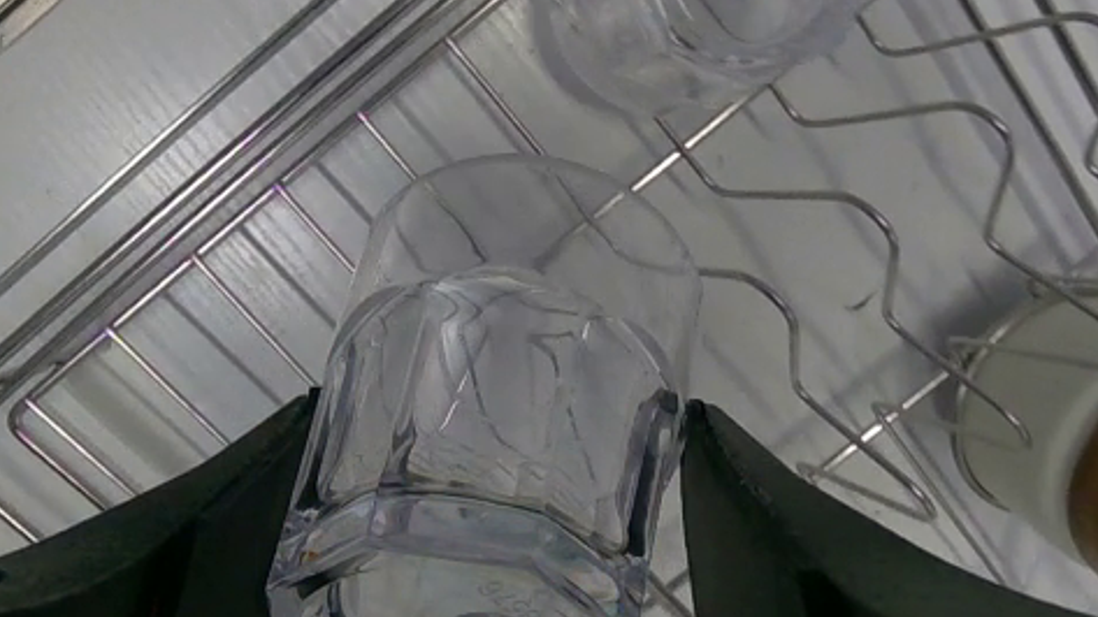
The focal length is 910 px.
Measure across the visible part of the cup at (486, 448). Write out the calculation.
Actual span ≈ 4.8 cm
Opposite edges: (318, 406), (660, 492)
Apparent span = √((660 - 318)² + (492 - 406)²) = 353 px
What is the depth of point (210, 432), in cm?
27.9
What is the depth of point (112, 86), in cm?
24.9
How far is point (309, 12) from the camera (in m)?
0.250
